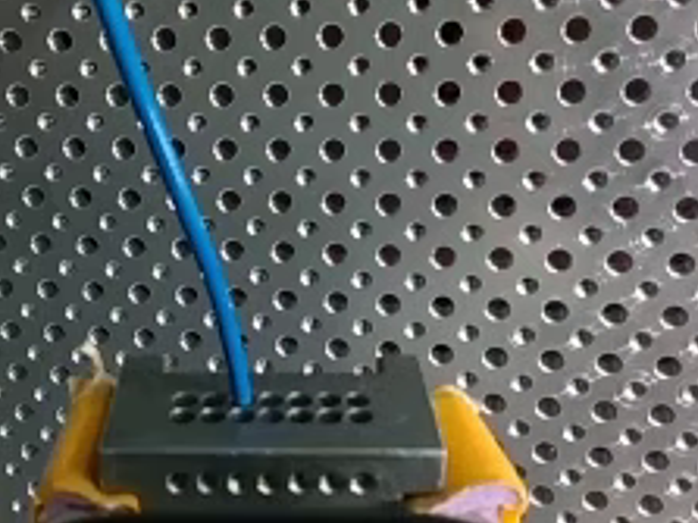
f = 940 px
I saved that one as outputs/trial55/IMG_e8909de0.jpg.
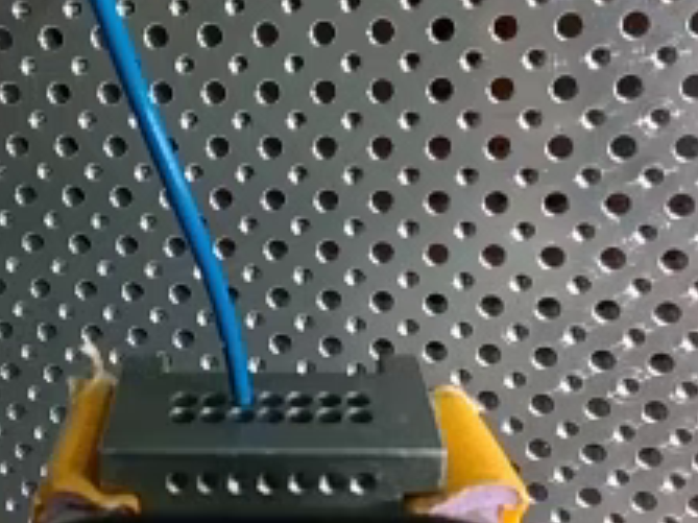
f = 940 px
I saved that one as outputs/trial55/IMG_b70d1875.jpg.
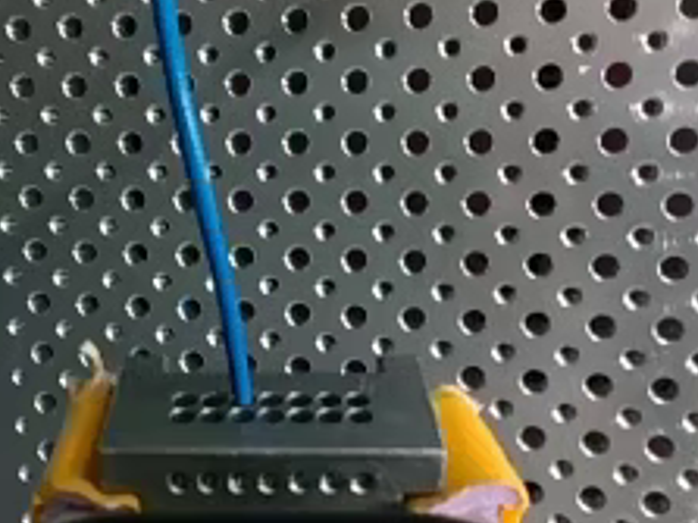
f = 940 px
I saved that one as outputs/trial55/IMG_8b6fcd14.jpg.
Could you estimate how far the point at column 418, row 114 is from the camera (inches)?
12.3
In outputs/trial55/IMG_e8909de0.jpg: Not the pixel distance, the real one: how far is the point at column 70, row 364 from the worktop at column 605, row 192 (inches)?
8.8
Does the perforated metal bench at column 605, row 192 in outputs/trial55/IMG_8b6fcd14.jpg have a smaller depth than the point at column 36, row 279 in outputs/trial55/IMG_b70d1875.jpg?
yes
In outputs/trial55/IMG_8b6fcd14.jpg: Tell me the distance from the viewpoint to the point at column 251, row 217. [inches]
12.8
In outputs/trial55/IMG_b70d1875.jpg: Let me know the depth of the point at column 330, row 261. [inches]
14.1
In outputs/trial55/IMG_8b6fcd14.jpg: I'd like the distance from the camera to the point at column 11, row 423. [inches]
14.1
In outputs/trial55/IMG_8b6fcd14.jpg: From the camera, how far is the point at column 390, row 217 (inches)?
12.6
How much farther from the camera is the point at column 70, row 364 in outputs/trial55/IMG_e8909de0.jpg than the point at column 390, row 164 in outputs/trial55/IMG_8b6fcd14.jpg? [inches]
2.9
